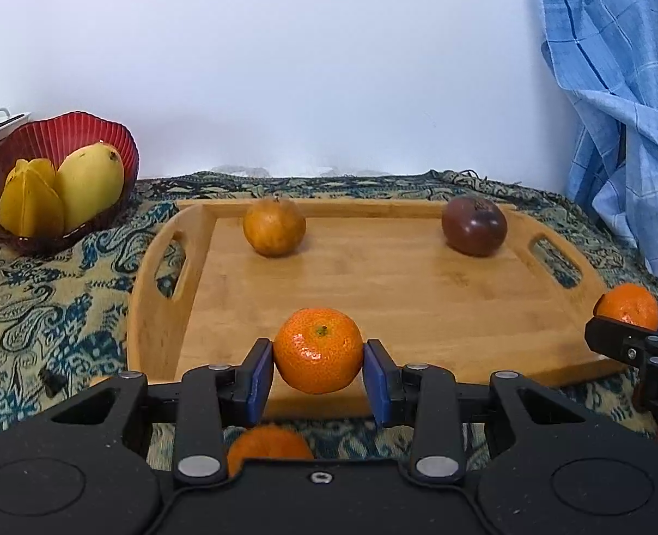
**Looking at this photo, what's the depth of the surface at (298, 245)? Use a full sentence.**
The z-distance from the camera to the surface at (298, 245) is 36.4 cm.

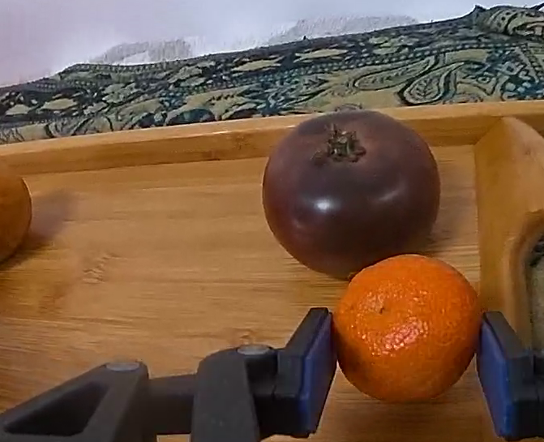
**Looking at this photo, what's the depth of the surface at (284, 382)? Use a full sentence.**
The z-distance from the camera to the surface at (284, 382) is 10.2 cm.

